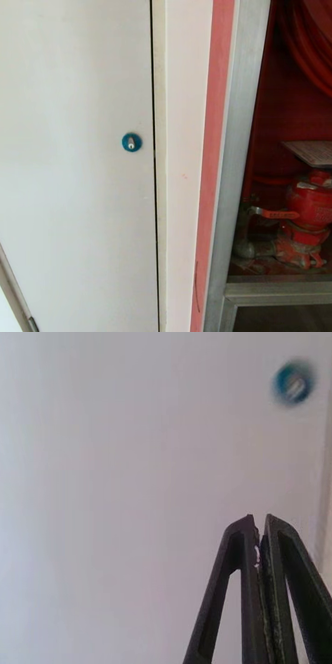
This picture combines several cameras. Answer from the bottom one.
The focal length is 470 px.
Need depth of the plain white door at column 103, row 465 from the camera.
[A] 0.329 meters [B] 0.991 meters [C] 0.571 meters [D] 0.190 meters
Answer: C
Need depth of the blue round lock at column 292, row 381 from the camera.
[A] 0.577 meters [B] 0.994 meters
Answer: A
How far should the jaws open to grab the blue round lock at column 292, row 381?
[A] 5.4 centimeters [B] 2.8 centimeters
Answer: A
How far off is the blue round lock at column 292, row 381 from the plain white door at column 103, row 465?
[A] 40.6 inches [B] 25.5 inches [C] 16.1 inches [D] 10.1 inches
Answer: D
